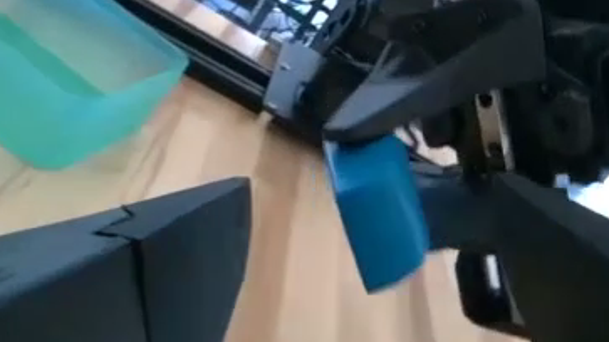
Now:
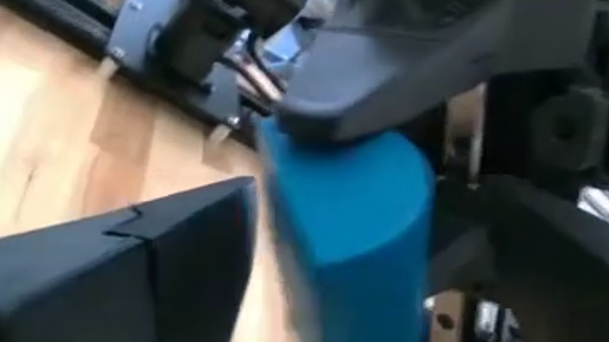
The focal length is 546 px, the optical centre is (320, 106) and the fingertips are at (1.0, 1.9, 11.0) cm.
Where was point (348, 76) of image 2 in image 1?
[366, 107]
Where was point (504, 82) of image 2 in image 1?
[514, 96]
